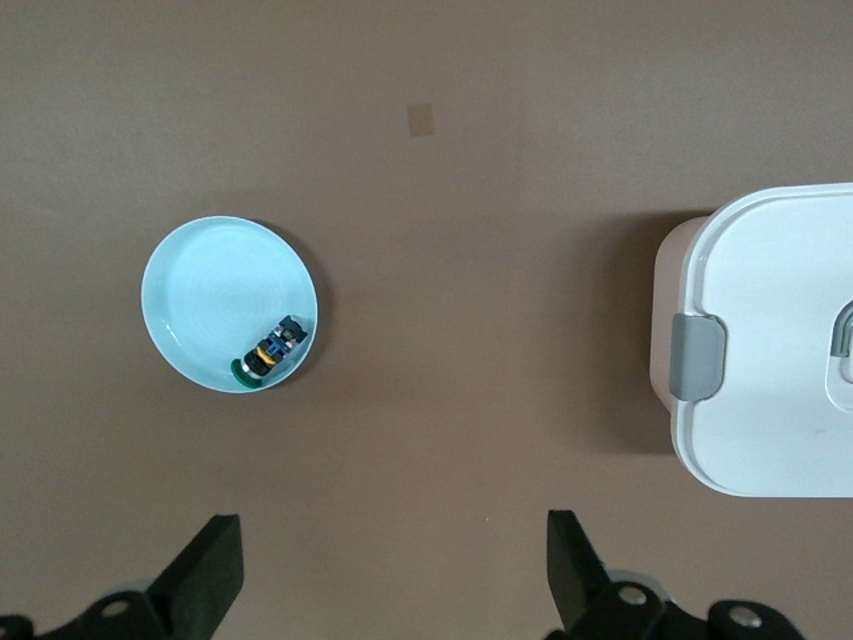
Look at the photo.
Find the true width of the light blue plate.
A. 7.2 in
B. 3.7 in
A.
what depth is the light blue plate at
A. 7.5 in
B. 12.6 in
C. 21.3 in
C.
